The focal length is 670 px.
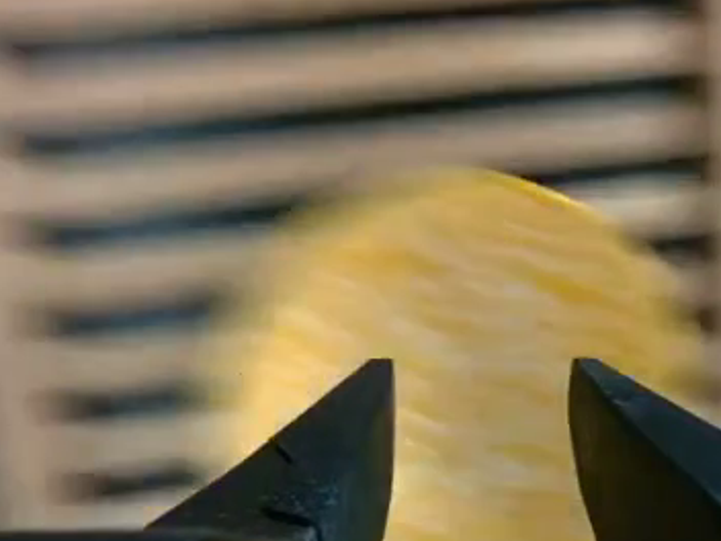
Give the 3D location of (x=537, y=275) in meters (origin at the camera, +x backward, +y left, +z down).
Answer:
(-0.162, -0.044, 0.001)

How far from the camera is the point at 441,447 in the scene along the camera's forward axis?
173 mm

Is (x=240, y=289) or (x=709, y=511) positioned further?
(x=240, y=289)

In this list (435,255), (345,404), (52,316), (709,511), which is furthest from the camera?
(52,316)

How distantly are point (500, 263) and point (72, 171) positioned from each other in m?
0.134

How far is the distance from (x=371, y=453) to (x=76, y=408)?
0.531ft

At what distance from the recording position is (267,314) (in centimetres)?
16.2

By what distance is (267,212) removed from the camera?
0.711 ft

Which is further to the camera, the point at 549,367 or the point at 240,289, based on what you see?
the point at 240,289

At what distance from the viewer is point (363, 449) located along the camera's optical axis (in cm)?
7.6

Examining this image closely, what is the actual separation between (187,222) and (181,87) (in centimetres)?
4.1

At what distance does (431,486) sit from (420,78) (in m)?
0.126

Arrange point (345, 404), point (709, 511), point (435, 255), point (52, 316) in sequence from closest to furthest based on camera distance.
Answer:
point (709, 511) < point (345, 404) < point (435, 255) < point (52, 316)

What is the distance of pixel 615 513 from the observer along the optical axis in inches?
3.31

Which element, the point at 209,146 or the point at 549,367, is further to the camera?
the point at 209,146

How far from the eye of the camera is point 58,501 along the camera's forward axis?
21.5cm

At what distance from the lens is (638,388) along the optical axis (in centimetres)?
9.0

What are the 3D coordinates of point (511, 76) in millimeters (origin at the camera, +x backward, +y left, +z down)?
(-218, -50, -64)

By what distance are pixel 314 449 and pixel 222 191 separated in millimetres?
152

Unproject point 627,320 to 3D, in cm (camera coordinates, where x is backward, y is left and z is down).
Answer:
(-16.4, -6.8, 1.3)

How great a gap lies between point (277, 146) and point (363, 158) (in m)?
0.027

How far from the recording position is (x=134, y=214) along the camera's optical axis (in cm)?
21.4

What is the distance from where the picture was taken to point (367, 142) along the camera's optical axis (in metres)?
0.218
